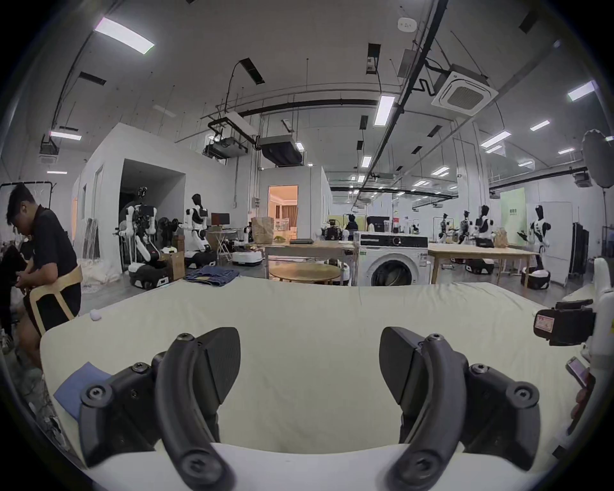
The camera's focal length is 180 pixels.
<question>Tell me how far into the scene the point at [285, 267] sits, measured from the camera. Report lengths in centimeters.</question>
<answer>201.8 centimeters</answer>
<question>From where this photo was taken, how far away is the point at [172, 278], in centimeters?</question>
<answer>238.1 centimeters</answer>
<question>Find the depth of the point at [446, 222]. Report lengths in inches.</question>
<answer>202.5 inches</answer>
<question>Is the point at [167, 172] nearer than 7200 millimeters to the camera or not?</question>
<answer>yes</answer>
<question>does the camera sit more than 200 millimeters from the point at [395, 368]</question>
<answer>no</answer>
